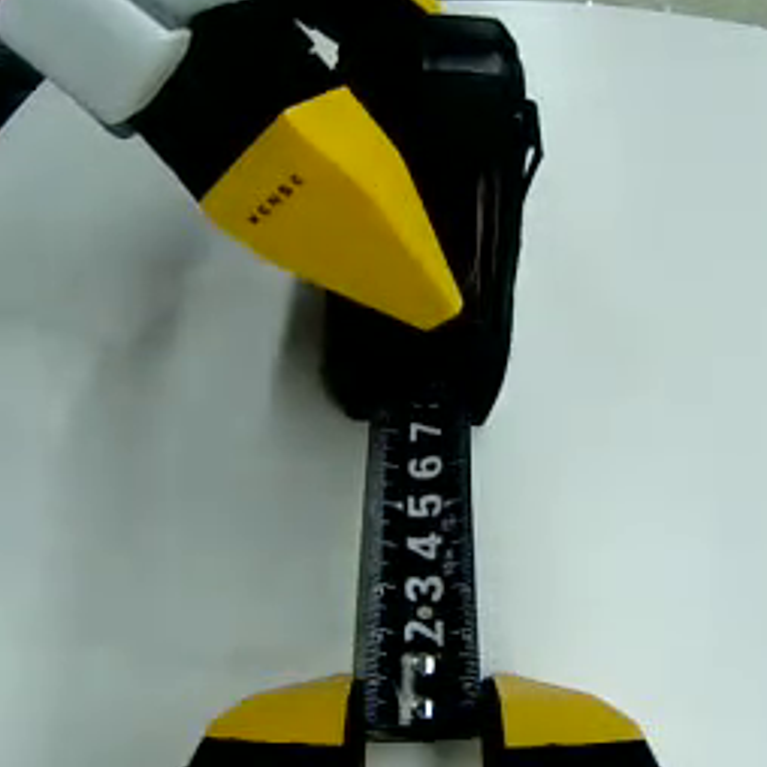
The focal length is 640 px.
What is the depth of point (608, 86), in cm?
27.7
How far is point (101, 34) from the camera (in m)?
0.074
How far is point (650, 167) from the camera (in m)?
0.236
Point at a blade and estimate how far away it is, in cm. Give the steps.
Pixel: (424, 520)
Endpoints: (362, 575), (476, 569)
Apparent size = sqrt((476 - 362)^2 + (575 - 569)^2) = 114 px
Actual size ≈ 2.3 cm
Distance = focal length * actual size / apparent size = 640 * 2.3 / 114 = 12.9 cm
